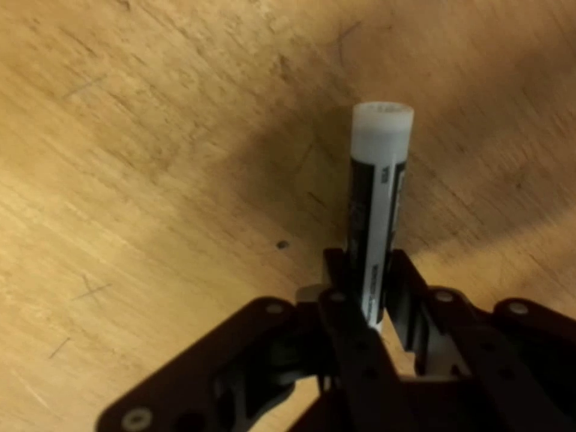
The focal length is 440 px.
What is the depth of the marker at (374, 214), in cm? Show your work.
Actual size ≈ 1.6 cm
Edge pixels: (349, 212), (397, 216)
Apparent size = √((397 - 349)² + (216 - 212)²) = 48 px
Depth = focal length × actual size / apparent size = 440 × 1.6 / 48 = 14.7 cm
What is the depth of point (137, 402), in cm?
8.7
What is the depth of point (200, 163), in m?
0.16
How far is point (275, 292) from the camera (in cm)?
19.0
